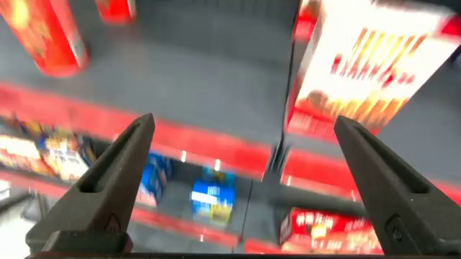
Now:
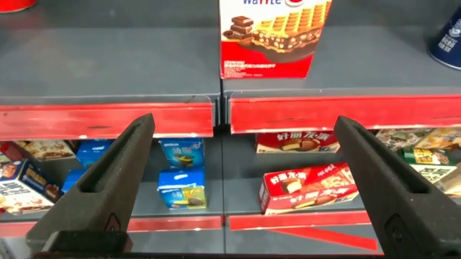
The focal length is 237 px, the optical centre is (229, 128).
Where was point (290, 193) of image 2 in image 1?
[313, 238]
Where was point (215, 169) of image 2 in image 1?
[244, 190]
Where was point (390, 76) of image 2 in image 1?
[451, 166]
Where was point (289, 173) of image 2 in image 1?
[317, 217]
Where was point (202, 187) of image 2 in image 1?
[231, 205]
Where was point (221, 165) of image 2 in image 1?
[250, 186]
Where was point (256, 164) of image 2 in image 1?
[283, 195]
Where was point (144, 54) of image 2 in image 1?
[218, 85]
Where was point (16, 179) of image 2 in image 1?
[76, 151]
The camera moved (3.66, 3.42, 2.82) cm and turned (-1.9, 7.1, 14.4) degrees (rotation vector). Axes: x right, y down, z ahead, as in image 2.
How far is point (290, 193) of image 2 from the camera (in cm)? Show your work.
In image 1: (313, 238)
Lens distortion: small
Without the rotation = (313, 238) rotated by (1.9, -7.1, -14.4) degrees = (303, 205)
Parallax in x = 303 - 290 = 13 px
Pixels from centre = 303 - 229 = 74 px
Depth = (focal length * move right - pixels from centre * move ahead) / parallax = (237 * 3.66 - 74 * 2.82) / 13 = (867.42 - 208.68) / 13 = 658.74 / 13 = 50.7 cm
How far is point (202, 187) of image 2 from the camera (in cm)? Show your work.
In image 1: (231, 205)
Lens distortion: small
Without the rotation = (231, 205) rotated by (1.9, -7.1, -14.4) degrees = (220, 197)
Parallax in x = 220 - 202 = 18 px
Pixels from centre = 220 - 229 = -9 px
Depth = (focal length * move right - pixels from centre * move ahead) / parallax = (237 * 3.66 - (-9) * 2.82) / 18 = (867.42 - (-25.38)) / 18 = 892.8 / 18 = 49.6 cm
